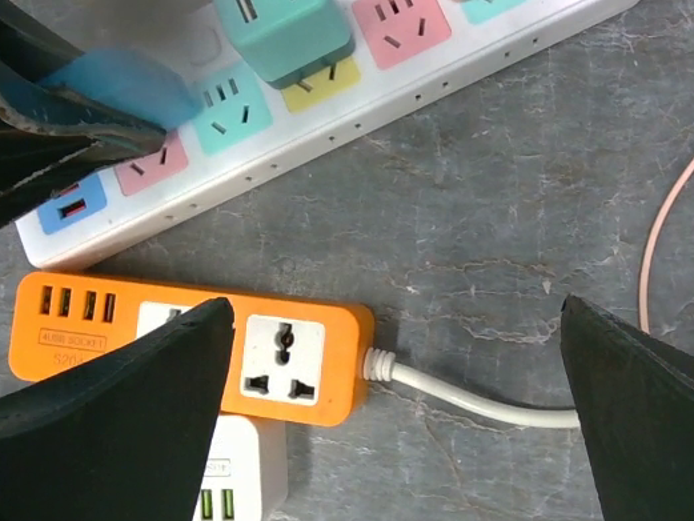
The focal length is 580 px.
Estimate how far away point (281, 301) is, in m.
0.238
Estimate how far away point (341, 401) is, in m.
0.231
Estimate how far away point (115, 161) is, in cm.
23.2
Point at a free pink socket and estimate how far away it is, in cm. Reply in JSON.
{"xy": [401, 19], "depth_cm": 24.0}
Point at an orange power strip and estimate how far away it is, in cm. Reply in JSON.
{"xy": [303, 341], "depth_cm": 23.5}
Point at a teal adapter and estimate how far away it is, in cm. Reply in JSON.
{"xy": [280, 12], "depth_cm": 20.0}
